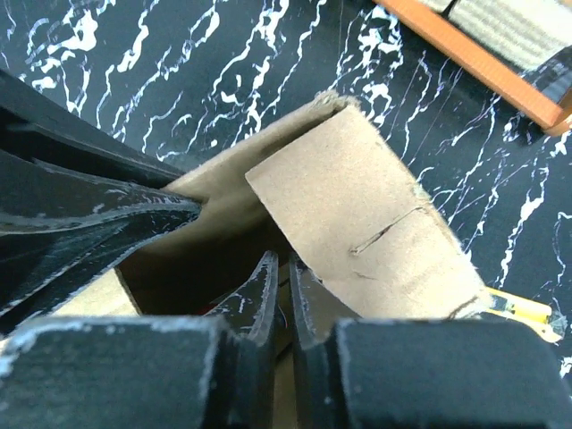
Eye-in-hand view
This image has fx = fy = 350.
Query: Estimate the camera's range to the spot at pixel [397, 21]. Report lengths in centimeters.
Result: 35.5 cm
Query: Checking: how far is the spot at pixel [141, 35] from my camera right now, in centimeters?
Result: 35.3 cm
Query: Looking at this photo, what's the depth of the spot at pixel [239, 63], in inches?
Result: 13.9 in
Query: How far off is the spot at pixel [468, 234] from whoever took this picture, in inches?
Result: 13.7 in
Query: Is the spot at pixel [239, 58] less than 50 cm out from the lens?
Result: yes
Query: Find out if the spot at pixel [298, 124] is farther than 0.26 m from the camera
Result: no
